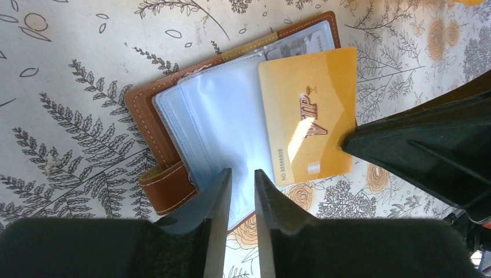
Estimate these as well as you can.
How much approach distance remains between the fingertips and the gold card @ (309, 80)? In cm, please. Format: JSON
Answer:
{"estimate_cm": 3.6}
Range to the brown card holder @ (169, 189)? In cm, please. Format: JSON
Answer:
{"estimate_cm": 12.8}
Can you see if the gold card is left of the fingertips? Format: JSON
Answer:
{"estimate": false}
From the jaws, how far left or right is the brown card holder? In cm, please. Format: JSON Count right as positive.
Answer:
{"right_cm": -3.8}
